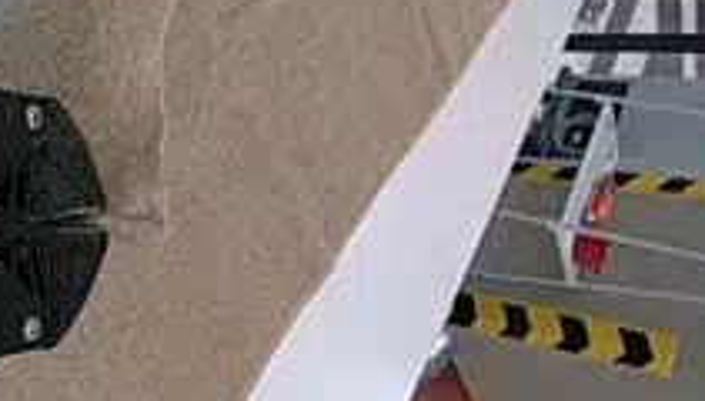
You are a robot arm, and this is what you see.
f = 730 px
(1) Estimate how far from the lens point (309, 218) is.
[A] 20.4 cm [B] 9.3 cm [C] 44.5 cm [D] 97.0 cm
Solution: C
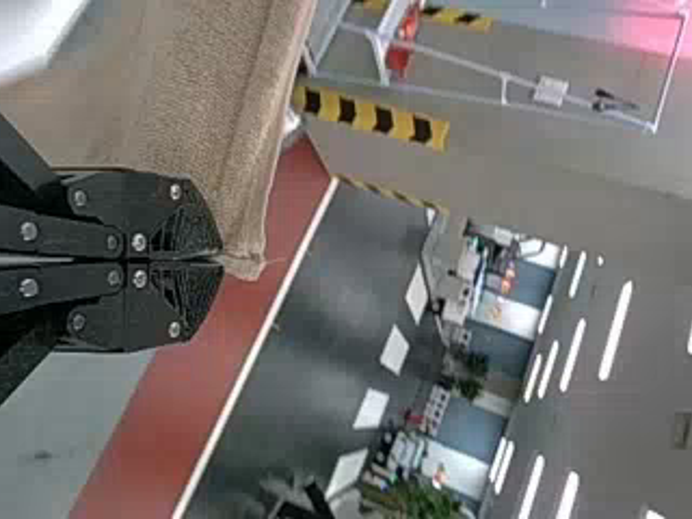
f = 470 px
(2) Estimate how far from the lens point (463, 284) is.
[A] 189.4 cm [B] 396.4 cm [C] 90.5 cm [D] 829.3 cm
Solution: D
